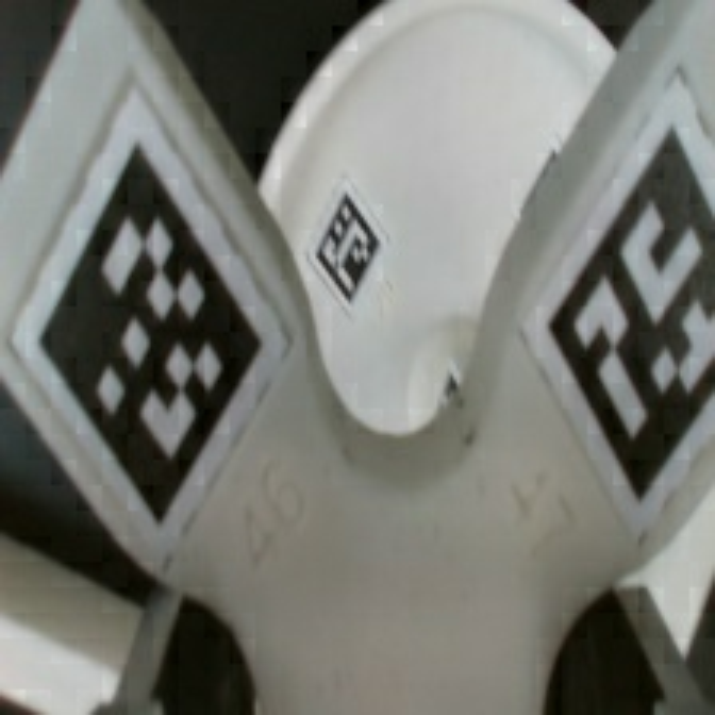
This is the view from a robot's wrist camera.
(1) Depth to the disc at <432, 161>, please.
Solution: 21.3cm
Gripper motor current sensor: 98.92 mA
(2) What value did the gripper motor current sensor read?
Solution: The gripper motor current sensor read 98.92 mA.
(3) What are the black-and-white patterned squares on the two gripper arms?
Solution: They look like printed fiducial marker tags.
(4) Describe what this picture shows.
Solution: A pale forked gripper with a black-and-white marker on each arm is in front of a white, rounded, dish-like object that has a smaller marker on it, against a dark background.
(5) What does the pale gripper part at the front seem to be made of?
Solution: It seems to be made of smooth, pale plastic.
